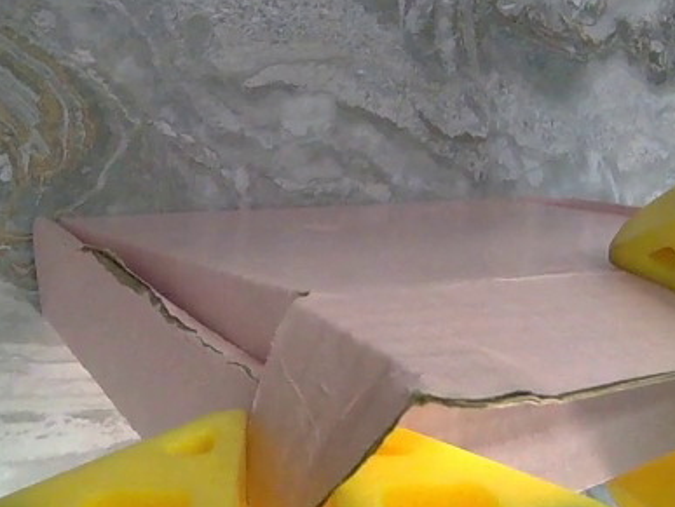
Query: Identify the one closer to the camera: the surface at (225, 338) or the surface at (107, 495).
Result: surface at (107, 495)
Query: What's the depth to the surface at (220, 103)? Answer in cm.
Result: 23
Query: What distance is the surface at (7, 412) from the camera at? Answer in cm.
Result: 19
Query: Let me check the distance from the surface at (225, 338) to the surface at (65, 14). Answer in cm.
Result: 13
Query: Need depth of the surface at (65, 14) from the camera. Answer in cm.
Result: 19
